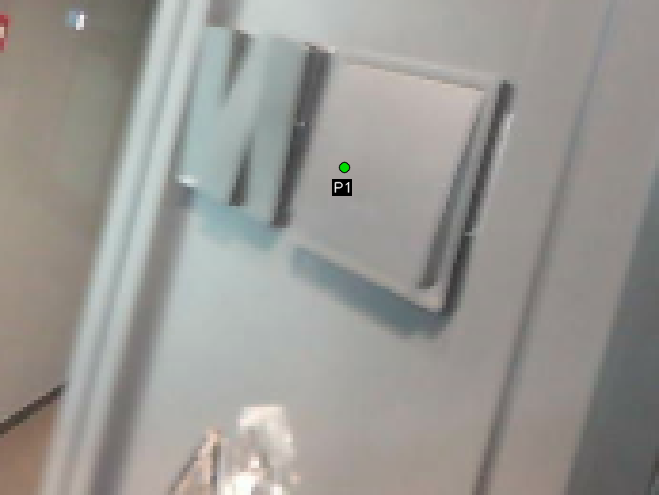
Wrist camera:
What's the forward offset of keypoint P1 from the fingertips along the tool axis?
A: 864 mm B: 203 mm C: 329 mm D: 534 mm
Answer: B
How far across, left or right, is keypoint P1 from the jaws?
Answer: 19 mm to the right.
